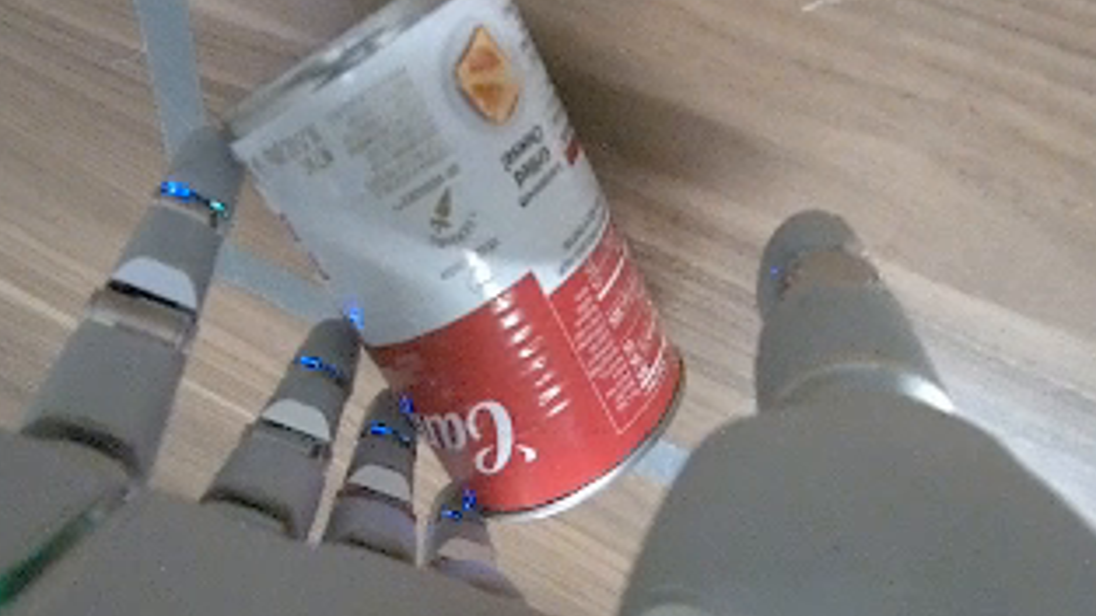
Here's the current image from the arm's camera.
What size is the can along its longest edge (cm)? Just the number. Answer: 10.1
Before the grasp: does the can fit within a 4 centimetres grip aperture? Return a boolean. Answer: false
